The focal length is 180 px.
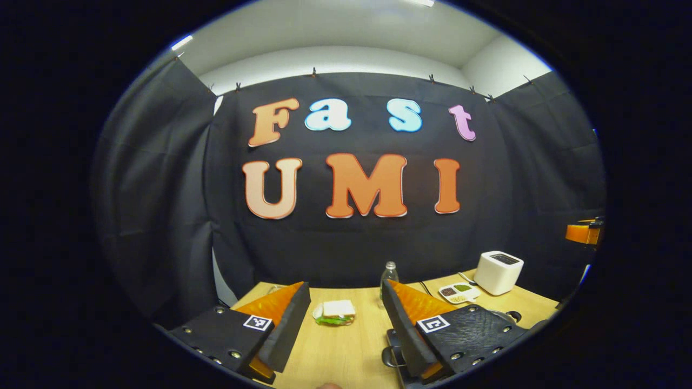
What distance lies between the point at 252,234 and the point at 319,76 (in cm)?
106.2

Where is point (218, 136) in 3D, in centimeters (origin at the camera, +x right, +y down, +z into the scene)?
(-75.1, -40.5, 75.5)

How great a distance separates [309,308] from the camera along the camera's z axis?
48.5 cm

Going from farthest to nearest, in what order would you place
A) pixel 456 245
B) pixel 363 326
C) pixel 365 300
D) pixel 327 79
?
pixel 327 79, pixel 456 245, pixel 365 300, pixel 363 326

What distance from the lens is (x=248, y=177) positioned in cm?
76.3

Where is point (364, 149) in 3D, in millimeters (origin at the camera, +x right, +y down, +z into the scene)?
(83, -239, 737)

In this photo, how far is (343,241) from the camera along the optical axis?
0.723 m

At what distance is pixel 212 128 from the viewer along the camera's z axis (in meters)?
0.751

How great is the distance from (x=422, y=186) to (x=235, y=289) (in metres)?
1.121

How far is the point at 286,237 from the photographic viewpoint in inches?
29.51

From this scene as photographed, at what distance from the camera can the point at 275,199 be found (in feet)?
2.492

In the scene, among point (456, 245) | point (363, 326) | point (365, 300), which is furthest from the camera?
point (456, 245)

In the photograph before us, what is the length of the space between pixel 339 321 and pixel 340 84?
1195 millimetres

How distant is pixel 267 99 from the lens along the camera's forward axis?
2.501 ft

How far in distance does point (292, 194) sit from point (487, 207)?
965mm

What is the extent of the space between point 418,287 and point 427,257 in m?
0.160

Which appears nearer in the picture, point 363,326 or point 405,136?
point 363,326

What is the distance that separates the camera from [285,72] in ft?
2.655

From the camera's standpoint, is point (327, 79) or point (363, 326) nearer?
point (363, 326)

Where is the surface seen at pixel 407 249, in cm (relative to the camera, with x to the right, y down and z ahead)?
(27.1, 26.1, 68.9)

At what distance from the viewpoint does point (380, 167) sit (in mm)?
719

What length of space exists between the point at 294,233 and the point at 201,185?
0.577 meters
